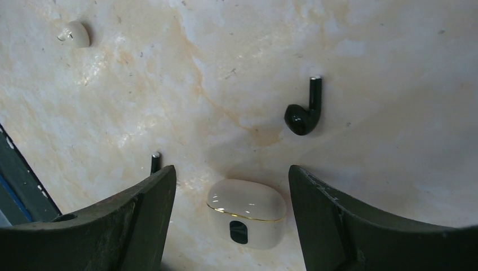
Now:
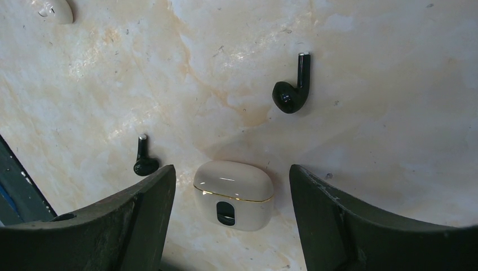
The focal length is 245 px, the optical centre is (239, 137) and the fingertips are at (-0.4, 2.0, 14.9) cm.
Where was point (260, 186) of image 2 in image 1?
[272, 205]
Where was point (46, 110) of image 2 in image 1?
[62, 128]
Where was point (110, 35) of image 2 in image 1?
[124, 57]
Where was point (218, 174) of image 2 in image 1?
[230, 193]
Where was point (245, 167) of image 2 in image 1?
[257, 186]
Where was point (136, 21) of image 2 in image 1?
[150, 44]
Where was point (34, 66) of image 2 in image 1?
[52, 86]
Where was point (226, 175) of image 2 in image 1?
[239, 194]
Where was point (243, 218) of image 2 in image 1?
[256, 236]
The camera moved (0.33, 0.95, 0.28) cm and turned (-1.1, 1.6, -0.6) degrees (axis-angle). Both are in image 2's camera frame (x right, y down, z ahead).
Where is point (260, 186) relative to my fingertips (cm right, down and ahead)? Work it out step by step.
Same point in image 1: (272, 205)
Lens distortion: small
With the camera's turn undone = (272, 205) rotated by (1.1, -1.6, 0.6) degrees = (264, 200)
Disparity in y = 200 - 186 = 14 px
Pixels from centre = 200 - 137 = 63 px
Depth = (focal length * move down - pixels from centre * move ahead) / disparity = (245 * 0.95 - 63 * 0.28) / 14 = (232.75 - 17.64) / 14 = 215.11 / 14 = 15.4 cm
Right of the camera = (x - centre x) * depth / focal length = (260 - 239) * 15.4 / 245 = 1.3 cm
Down from the camera = (y - centre y) * depth / focal length = (186 - 137) * 15.4 / 245 = 3.1 cm
From the fingertips = (right, down, depth) - fingertips = (1.3, 3.1, 15.4) - (-0.4, 2.0, 14.9) = (1.7, 1.1, 0.5) cm
Is that point where the fingertips would close? maybe
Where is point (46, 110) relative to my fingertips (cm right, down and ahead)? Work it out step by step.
Same point in image 1: (62, 128)
Lens distortion: small
With the camera's turn undone = (62, 128) rotated by (1.1, -1.6, 0.6) degrees = (51, 121)
Disparity in y = 121 - 110 = 11 px
Pixels from centre = 121 - 137 = -16 px
Depth = (focal length * move down - pixels from centre * move ahead) / disparity = (245 * 0.95 - (-16) * 0.28) / 11 = (232.75 - (-4.48)) / 11 = 237.23 / 11 = 21.6 cm
Right of the camera: about -17.3 cm
Down from the camera: about -2.3 cm
From the fingertips = (right, down, depth) - fingertips = (-17.3, -2.3, 21.6) - (-0.4, 2.0, 14.9) = (-16.9, -4.3, 6.7) cm
Is that point where the fingertips would close? no
